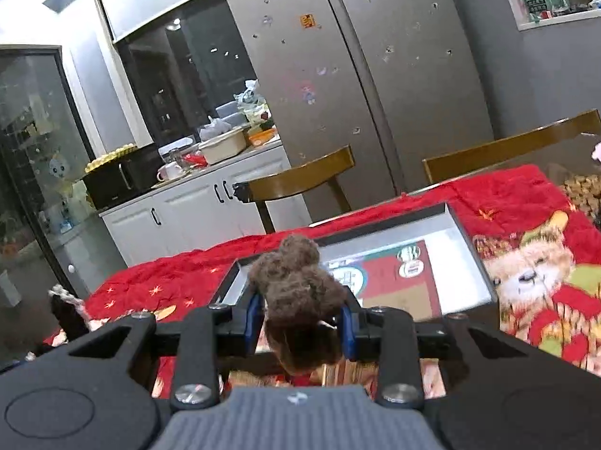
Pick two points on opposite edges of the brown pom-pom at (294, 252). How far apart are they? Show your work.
Actual span ≈ 1.4 cm
Opposite edges: (282, 256), (316, 246)
Span in the image = √((316 - 282)² + (256 - 246)²) = 35 px
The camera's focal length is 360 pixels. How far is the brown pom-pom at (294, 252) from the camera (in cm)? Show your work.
Distance = focal length × actual span / span in the image = 360 × 1.4 / 35 = 14.4 cm
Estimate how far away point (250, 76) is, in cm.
224.7
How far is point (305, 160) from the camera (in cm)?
155.1
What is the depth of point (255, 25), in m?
1.369
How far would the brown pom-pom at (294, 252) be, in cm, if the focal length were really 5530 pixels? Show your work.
Distance = focal length × actual span / span in the image = 5530 × 1.4 / 35 = 221.2 cm
